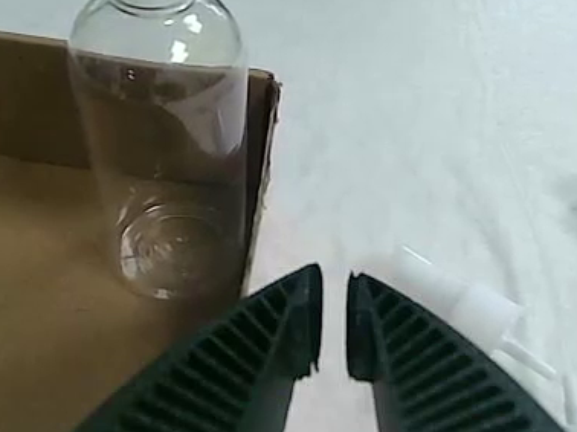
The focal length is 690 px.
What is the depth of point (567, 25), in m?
0.35
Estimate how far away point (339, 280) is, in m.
0.23
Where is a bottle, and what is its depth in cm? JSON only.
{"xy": [157, 67], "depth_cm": 15.0}
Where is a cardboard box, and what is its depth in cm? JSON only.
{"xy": [2, 327], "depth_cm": 19.6}
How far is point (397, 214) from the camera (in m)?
0.25
